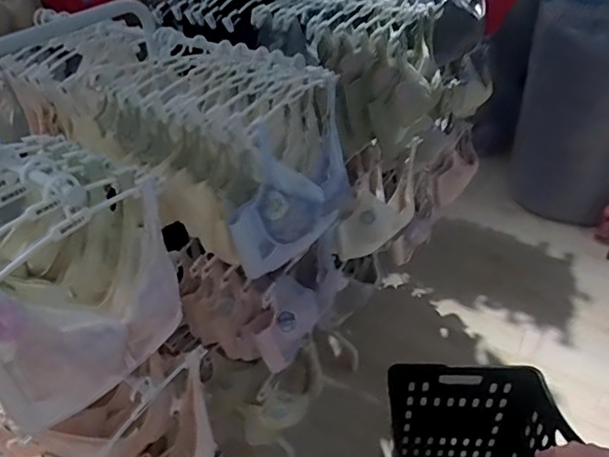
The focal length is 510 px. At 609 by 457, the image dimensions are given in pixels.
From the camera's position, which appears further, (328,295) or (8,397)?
(328,295)

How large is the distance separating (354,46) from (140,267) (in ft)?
2.030

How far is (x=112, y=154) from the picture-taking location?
3.008 feet

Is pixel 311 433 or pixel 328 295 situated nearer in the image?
pixel 328 295

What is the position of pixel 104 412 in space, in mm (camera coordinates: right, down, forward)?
(-339, 311, 844)

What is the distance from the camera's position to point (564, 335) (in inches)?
74.54

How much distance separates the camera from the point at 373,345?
182.3 cm

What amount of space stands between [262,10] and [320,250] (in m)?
0.515

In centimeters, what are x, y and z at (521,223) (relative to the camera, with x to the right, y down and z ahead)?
(96.8, -2.2, 231.3)

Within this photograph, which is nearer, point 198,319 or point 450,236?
point 198,319

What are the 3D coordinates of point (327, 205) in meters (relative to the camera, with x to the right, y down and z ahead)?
(0.038, -0.038, 0.849)

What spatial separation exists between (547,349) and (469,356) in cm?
27.9

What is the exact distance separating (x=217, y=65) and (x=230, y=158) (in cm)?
20.2

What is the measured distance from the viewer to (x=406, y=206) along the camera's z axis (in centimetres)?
128.5

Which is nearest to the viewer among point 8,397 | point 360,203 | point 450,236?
point 8,397

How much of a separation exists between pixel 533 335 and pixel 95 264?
5.517 ft

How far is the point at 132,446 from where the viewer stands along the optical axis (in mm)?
812

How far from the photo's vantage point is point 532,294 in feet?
6.773

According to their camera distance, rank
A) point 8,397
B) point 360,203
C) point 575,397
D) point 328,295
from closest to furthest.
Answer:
point 8,397 → point 328,295 → point 360,203 → point 575,397

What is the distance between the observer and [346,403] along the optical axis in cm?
158.4

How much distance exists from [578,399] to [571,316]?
395 mm

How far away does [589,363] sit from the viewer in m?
1.784

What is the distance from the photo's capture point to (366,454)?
60.82 inches
